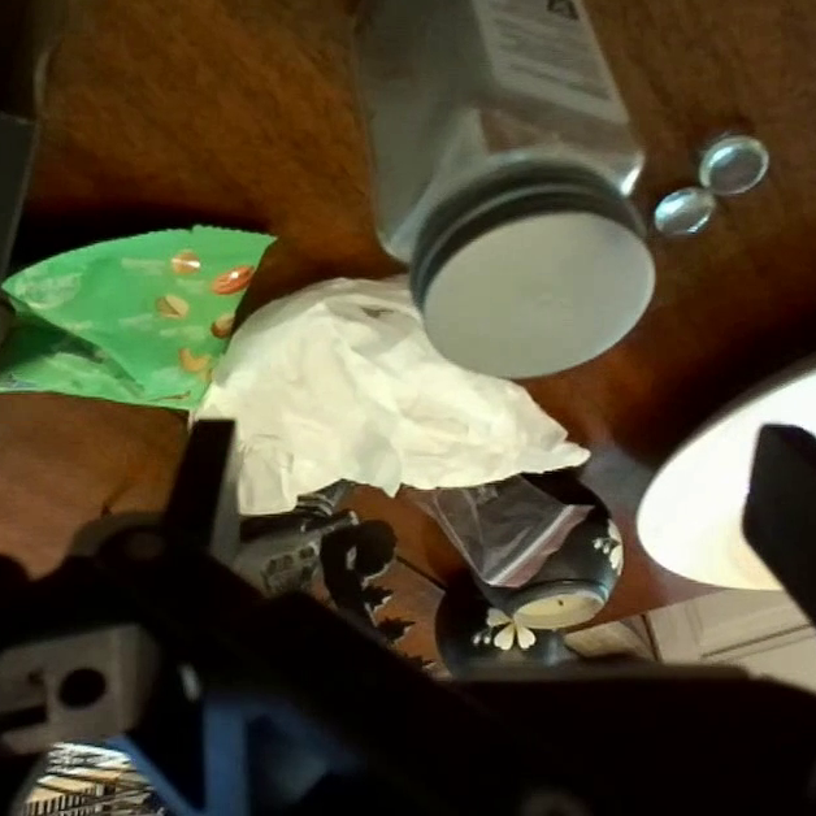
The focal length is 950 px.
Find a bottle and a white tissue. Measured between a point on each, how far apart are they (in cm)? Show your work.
Bottle: pixel (507, 155), depth: about 16.8 cm
White tissue: pixel (351, 404), depth: about 33.9 cm
Offset across the image: about 5.7 cm
Depth offset = 33.9 - 16.8 = 17.1 cm
Distance = sqrt(offset across the image^2 + depth offset^2) = sqrt(5.7^2 + 17.1^2) = 18.0 cm
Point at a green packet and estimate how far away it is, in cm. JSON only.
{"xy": [126, 304], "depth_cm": 30.1}
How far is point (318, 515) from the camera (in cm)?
39.1
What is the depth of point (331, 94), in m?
0.265
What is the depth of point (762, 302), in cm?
35.0
